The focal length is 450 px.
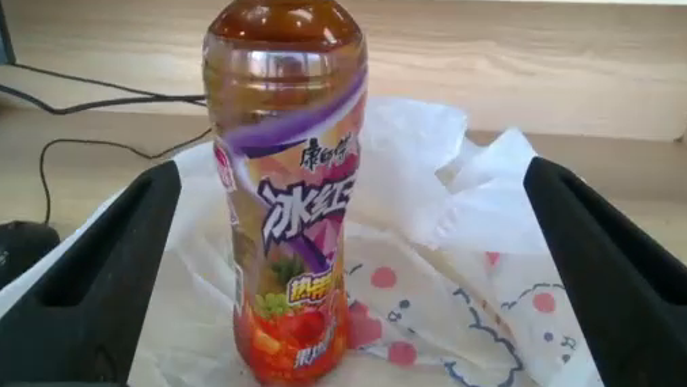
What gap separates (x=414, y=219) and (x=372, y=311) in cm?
8.0

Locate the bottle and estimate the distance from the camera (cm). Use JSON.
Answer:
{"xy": [287, 192], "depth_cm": 16.6}

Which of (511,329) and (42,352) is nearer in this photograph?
(42,352)

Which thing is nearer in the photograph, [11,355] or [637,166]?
[11,355]

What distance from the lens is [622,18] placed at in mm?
450

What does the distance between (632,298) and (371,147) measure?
0.517 feet

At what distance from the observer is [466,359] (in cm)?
25.6

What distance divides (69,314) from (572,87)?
527mm

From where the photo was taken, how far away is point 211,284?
0.944 feet

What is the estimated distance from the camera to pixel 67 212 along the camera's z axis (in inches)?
15.02

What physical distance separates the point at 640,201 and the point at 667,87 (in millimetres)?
161

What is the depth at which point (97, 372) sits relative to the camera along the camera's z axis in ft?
0.239

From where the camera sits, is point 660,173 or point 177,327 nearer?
point 177,327

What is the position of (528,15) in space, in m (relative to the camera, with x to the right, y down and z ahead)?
(0.185, -0.178, 0.453)

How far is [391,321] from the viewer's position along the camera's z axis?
0.907 feet

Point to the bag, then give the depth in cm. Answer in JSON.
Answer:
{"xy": [488, 314], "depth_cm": 27.5}

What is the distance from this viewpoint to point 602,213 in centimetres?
10.0

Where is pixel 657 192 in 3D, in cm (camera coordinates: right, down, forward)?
(28.7, -0.1, 42.0)

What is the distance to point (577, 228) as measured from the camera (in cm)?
10.0
